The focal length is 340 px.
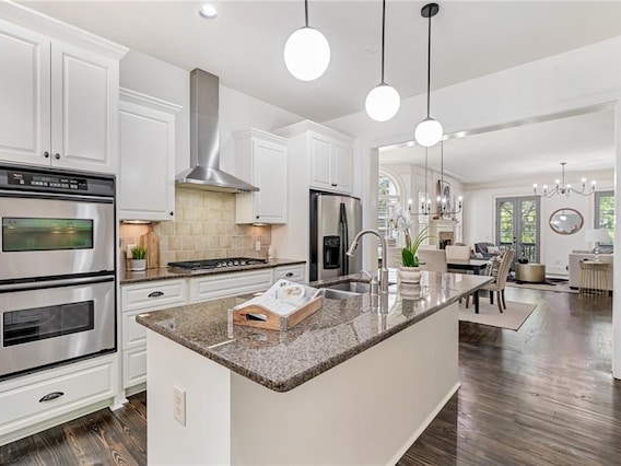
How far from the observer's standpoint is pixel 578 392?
8.68 ft

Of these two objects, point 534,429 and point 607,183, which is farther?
point 607,183

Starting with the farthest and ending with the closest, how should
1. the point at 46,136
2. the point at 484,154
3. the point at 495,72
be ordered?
the point at 484,154
the point at 495,72
the point at 46,136

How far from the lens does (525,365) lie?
3.15 meters

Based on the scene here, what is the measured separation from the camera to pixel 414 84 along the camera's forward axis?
370 centimetres

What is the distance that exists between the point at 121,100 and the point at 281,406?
261cm

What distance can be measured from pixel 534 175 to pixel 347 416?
10784mm

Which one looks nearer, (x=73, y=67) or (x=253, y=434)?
(x=253, y=434)

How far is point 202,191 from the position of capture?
11.7 ft

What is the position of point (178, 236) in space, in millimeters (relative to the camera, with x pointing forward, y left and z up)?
(3343, 1325, -38)

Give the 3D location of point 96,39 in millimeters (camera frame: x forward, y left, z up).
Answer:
(2237, 1444, 1303)

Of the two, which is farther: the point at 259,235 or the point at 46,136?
the point at 259,235

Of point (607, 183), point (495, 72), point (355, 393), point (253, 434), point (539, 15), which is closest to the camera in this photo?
point (253, 434)

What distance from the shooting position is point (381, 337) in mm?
1192

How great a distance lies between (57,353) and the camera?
6.90ft

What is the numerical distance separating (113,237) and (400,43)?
9.12ft

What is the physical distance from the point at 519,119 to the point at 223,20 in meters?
2.87

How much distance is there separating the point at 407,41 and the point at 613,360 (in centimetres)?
324

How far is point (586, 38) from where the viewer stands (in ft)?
9.40

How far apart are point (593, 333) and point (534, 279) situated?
428 centimetres

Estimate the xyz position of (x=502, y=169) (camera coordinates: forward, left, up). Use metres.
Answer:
(8.84, -5.01, 1.67)

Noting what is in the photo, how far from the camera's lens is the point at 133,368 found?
2492mm

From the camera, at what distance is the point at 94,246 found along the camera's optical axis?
7.42 ft
